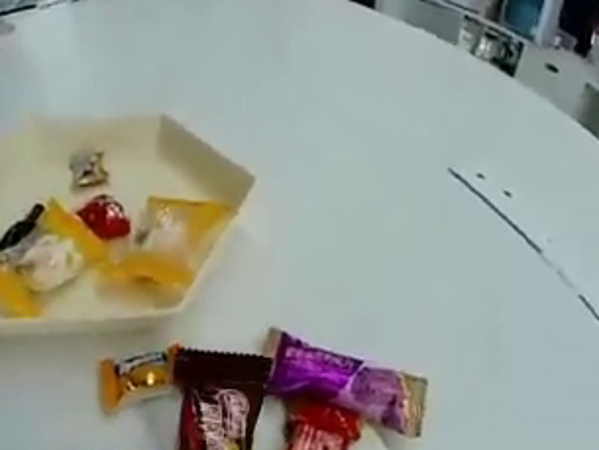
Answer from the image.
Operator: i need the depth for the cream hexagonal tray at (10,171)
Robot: 259 mm
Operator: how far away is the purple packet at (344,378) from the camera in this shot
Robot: 186 mm
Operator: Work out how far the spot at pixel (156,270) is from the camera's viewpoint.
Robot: 204 mm
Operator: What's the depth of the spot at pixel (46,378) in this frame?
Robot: 166 mm
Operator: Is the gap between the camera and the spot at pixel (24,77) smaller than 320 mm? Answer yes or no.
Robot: no
